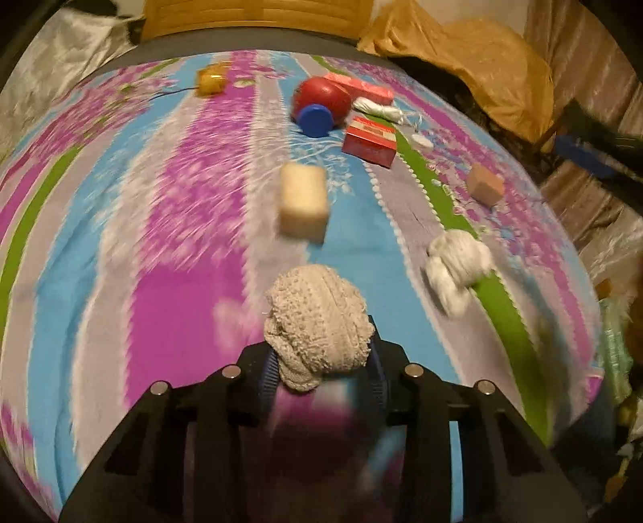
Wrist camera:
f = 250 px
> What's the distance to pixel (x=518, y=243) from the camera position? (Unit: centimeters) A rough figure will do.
around 24 cm
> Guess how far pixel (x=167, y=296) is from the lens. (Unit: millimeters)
around 123 mm
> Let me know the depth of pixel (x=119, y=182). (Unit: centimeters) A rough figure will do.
around 15 cm
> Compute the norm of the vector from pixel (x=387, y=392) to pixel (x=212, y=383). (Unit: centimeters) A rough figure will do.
around 6 cm
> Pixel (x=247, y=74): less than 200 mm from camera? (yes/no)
no
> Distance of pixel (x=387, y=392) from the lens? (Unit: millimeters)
around 69 mm
